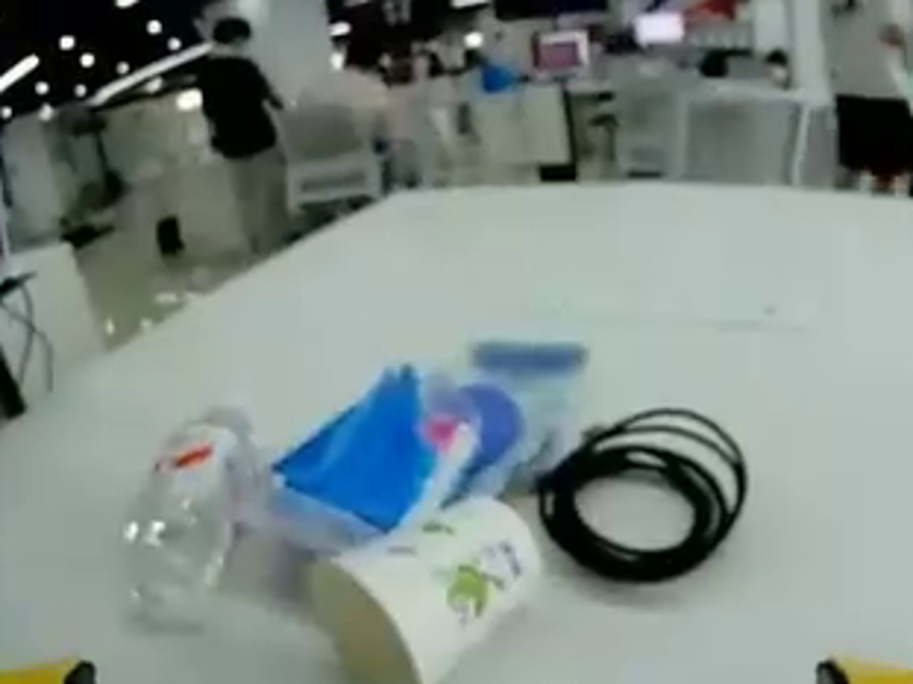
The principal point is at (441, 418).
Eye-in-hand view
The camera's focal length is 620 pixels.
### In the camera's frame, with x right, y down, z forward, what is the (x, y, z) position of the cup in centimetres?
(-1.0, 7.0, 21.6)

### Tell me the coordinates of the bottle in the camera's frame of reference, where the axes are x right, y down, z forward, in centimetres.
(-14.3, 6.8, 30.6)

